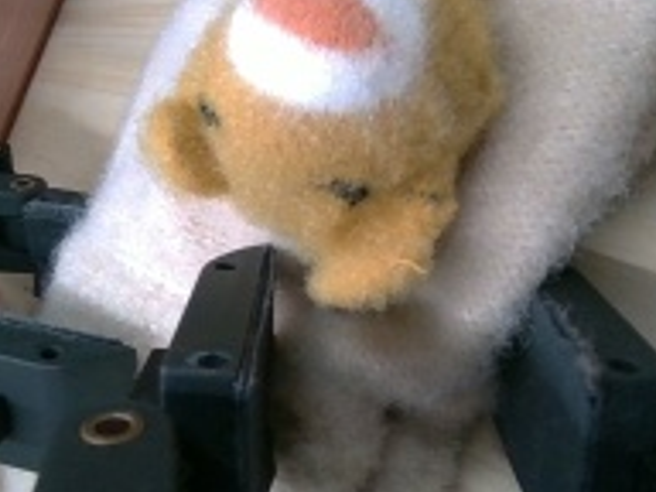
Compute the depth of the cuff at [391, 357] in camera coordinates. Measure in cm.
10.3
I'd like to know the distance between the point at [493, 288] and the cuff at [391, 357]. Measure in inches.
0.9
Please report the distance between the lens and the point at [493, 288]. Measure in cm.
8.7
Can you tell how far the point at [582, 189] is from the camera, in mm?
96
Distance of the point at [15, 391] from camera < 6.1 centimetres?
no
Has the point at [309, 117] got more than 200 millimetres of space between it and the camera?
no
